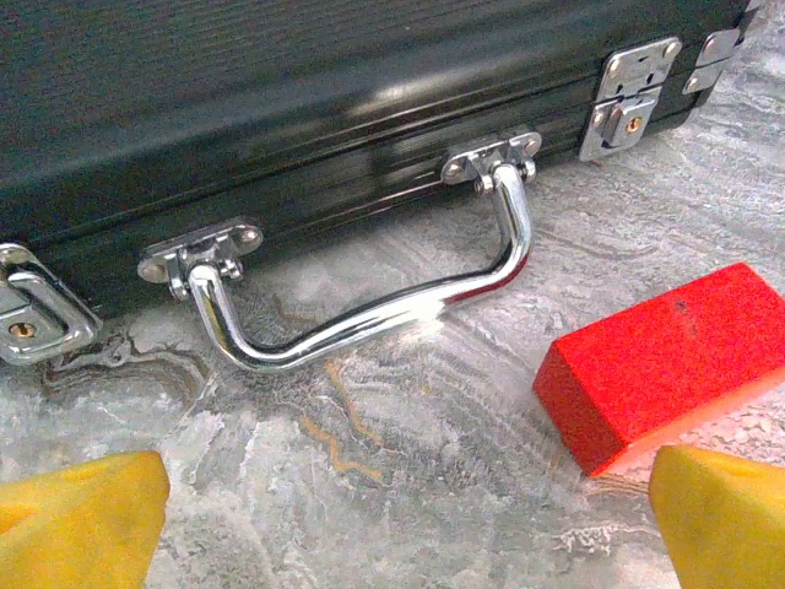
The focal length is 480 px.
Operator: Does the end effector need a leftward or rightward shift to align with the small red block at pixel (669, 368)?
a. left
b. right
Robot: b
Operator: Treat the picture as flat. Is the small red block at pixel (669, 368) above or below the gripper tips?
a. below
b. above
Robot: b
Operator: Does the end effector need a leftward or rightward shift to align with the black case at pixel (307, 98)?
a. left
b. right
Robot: a
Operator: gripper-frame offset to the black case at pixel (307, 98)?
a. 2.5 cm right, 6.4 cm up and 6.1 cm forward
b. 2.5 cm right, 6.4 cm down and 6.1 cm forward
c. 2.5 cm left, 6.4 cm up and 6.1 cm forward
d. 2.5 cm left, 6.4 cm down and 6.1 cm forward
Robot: c
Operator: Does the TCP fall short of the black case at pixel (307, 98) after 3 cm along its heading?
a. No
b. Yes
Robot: b
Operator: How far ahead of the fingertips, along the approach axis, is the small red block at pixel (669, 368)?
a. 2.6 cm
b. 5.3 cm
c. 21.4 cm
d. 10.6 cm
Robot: a
